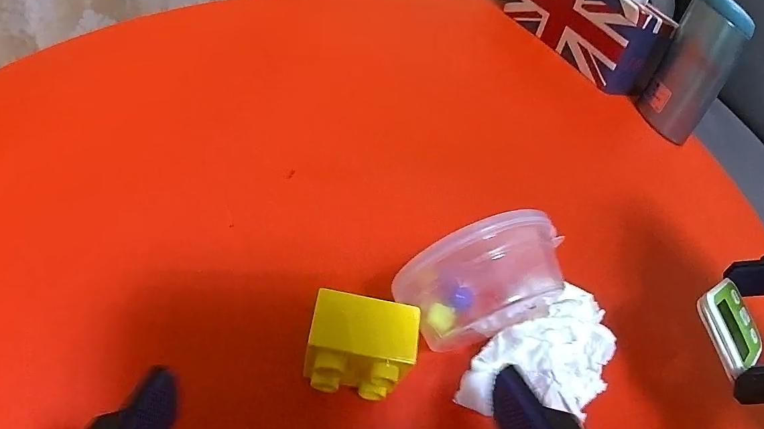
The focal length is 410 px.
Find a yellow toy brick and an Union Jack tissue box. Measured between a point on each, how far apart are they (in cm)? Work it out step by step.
Yellow toy brick: pixel (362, 341), depth ≈ 11.5 cm
Union Jack tissue box: pixel (611, 36), depth ≈ 26.7 cm
Difference in the image plane ≈ 32.9 cm
Depth difference = 26.7 - 11.5 = 15.2 cm
Straight-line distance = √(difference in the image plane² + depth difference²) = √(32.9² + 15.2²) = 36.2 cm
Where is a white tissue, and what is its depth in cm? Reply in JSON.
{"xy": [563, 351], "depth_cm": 13.0}
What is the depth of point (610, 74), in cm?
28.8
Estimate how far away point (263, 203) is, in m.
0.179
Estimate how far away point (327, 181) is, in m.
0.191
